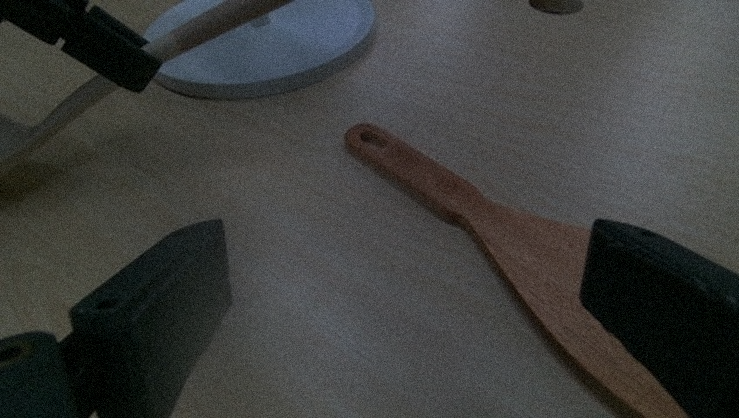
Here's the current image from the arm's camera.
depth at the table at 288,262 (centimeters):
18.8
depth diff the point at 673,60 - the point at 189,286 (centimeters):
21.9
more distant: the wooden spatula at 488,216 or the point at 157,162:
point at 157,162
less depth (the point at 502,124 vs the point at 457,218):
point at 457,218
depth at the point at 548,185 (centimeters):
21.3
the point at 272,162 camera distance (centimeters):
23.5
